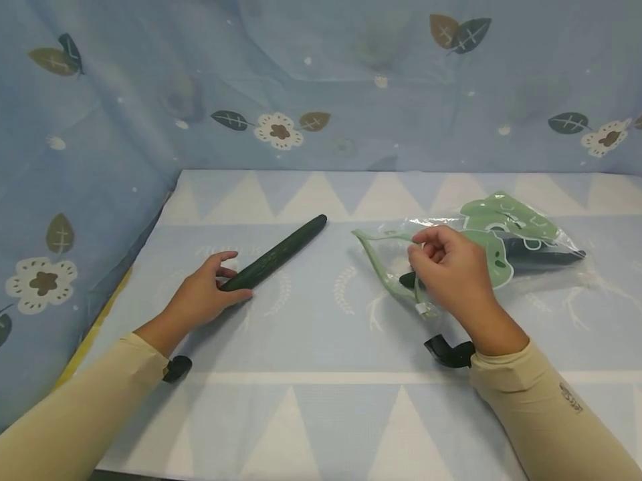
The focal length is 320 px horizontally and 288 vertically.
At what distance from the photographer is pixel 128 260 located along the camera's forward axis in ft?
2.073

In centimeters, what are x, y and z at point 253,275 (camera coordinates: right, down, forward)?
(-11.0, 6.5, 54.2)

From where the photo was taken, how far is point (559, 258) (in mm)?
474

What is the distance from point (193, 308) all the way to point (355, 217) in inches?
13.07

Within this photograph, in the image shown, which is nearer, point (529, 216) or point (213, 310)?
point (213, 310)

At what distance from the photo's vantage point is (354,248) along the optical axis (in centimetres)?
57.3

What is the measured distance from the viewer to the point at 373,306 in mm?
496

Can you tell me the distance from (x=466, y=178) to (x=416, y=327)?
1.244 ft

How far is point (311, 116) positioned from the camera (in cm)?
60.3

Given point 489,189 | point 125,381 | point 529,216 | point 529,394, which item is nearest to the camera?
point 529,394

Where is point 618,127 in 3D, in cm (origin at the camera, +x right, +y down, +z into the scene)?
(52.9, -22.4, 50.6)

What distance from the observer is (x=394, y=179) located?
65.9 cm

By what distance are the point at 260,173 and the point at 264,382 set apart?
0.491 metres

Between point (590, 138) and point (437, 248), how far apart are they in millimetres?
443

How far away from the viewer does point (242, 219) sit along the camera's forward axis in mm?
652

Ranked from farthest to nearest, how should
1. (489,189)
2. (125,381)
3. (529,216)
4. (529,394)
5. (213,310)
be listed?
1. (489,189)
2. (529,216)
3. (213,310)
4. (125,381)
5. (529,394)

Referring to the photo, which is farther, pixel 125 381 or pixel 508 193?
pixel 508 193

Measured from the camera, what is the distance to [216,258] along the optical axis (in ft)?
1.658

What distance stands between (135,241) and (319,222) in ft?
1.164

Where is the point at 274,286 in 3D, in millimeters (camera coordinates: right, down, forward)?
(-77, 87, 549)

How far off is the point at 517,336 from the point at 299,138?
547mm

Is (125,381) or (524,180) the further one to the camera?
(524,180)

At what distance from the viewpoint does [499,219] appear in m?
0.525
